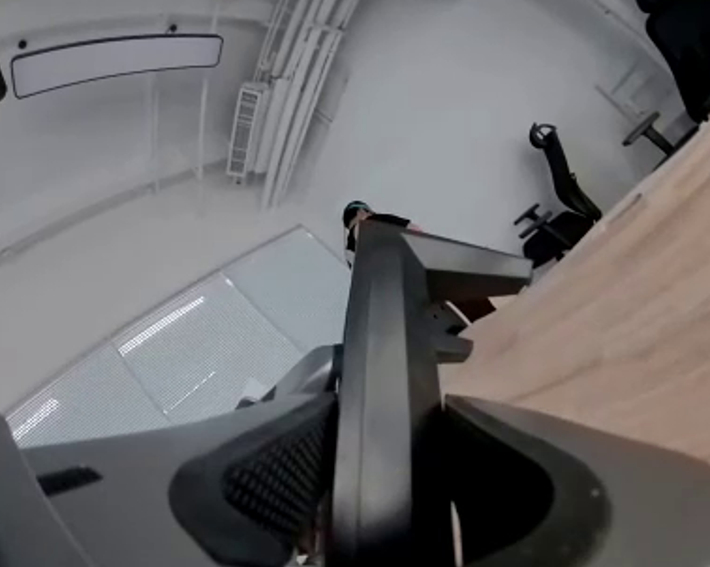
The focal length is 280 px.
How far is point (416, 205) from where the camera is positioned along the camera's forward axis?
2564 mm

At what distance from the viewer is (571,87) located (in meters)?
1.388

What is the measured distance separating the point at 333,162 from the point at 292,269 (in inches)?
47.78

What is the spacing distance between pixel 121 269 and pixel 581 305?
9.915 feet

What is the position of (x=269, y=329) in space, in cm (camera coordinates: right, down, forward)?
(-75.1, 40.8, 247.7)

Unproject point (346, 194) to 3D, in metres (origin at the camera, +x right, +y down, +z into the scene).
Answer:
(-0.100, -0.954, 2.961)

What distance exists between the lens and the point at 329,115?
263.2 centimetres

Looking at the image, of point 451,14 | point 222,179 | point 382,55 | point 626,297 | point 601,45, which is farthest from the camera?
point 222,179

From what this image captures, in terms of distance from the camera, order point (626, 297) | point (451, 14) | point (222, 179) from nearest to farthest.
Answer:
point (626, 297) → point (451, 14) → point (222, 179)

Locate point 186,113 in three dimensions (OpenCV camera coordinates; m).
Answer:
(-1.603, -1.534, 2.209)

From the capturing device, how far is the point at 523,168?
187.3 centimetres

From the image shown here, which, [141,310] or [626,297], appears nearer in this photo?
[626,297]

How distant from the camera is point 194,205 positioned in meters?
2.786

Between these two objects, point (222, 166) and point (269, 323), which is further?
point (222, 166)

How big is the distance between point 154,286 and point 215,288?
0.523m

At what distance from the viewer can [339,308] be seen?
9.444ft

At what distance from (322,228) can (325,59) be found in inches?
71.00

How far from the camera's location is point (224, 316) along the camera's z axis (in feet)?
7.753

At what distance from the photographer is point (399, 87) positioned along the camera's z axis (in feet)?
6.947

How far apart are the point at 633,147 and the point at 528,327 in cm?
200.7

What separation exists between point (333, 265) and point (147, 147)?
219.8 centimetres

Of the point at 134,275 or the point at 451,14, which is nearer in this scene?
the point at 451,14

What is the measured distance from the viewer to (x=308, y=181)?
3.184 m
